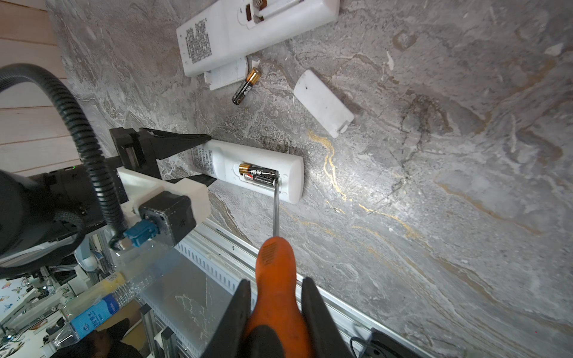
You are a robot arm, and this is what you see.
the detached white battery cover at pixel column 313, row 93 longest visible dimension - 6.1 cm.
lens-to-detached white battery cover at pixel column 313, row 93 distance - 17.9 cm.
